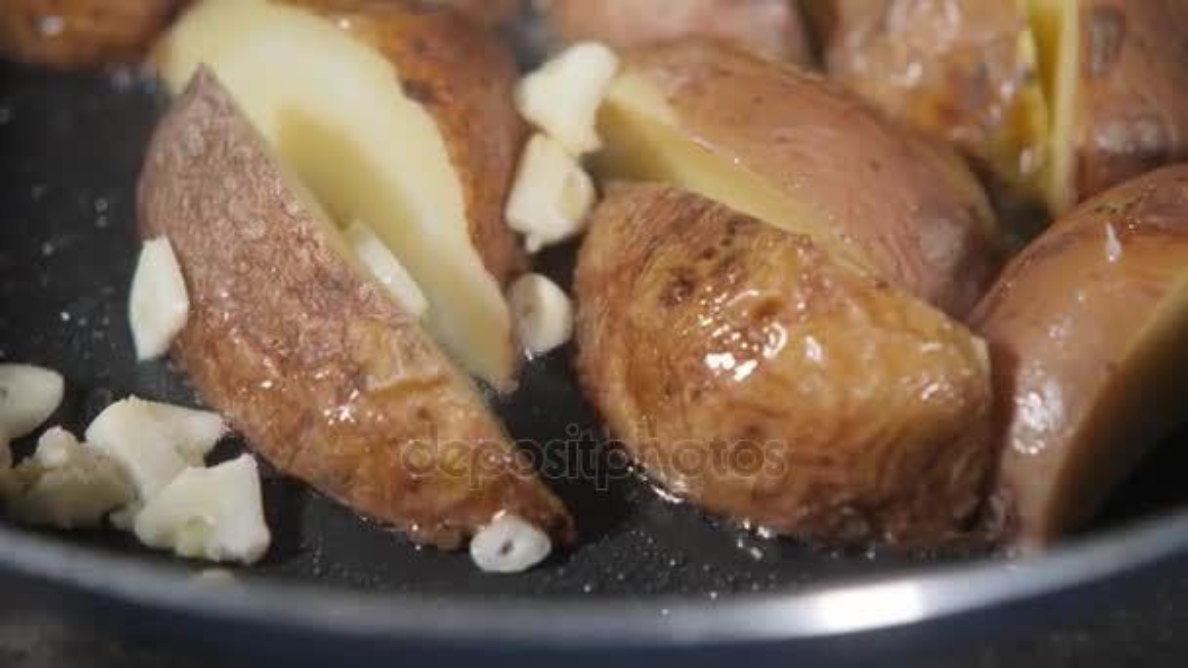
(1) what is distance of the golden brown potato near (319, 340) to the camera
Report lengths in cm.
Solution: about 30.2 cm
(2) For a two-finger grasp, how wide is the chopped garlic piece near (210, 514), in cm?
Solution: about 1.2 cm
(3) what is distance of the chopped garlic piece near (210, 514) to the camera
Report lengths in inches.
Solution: about 11.9 in
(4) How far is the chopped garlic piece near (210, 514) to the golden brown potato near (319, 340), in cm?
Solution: about 2.5 cm
